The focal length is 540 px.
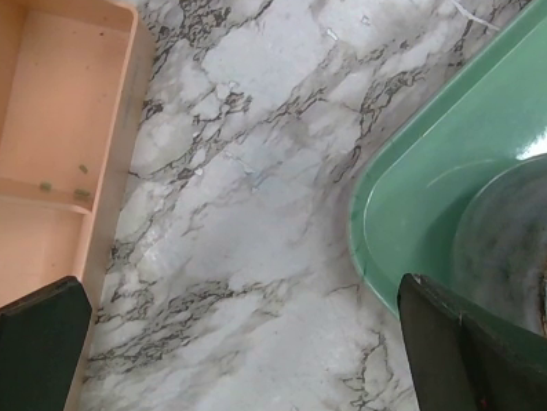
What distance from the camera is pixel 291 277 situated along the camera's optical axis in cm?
26.0

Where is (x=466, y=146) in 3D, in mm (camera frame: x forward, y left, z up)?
(257, -91, 28)

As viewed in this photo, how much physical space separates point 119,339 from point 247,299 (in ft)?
0.213

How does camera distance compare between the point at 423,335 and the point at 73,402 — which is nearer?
the point at 423,335

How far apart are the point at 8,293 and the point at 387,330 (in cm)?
17.6

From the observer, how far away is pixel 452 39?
26.0 cm

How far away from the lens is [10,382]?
0.337 ft

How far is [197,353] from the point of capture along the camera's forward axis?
26.0 centimetres

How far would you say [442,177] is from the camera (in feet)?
0.845

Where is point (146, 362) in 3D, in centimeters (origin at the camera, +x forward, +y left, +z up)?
(25.9, 6.2, -7.6)

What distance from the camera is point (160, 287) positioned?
25.8 centimetres

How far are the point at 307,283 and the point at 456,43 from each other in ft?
0.443

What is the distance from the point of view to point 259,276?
0.852ft

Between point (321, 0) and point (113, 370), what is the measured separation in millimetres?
203

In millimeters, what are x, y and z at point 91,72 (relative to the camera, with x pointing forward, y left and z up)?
(252, 85, 62)

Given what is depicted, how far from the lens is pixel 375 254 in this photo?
0.258 meters

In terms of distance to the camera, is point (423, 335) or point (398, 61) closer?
point (423, 335)

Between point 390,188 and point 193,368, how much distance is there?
0.129m

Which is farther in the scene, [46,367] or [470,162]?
[470,162]

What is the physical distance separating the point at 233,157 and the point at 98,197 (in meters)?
0.069

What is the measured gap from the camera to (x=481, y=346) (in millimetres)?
95
